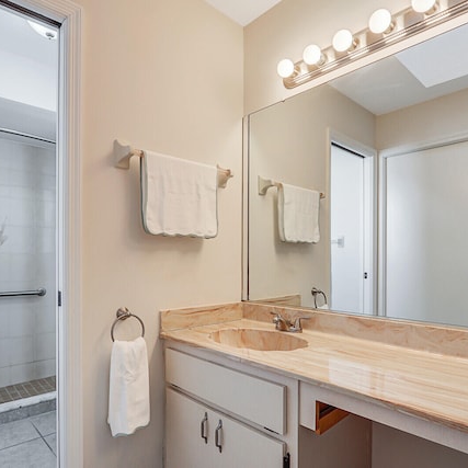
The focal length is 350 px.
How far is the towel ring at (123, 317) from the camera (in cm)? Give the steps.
Edge pixels: (110, 327), (145, 327)
Physical size ~ 14.1 cm
Size in pixels = 145 - 110 = 35 px
Distance from the camera = focal length * physical size / size in pixels = 350 * 14.1 / 35 = 141.0 cm
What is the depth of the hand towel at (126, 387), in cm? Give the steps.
Edge pixels: (125, 340), (129, 435)
Physical size ~ 36.5 cm
Size in pixels = sqrt((129 - 125)**2 + (435 - 340)**2) = 95 px
Distance from the camera = focal length * physical size / size in pixels = 350 * 36.5 / 95 = 134.5 cm
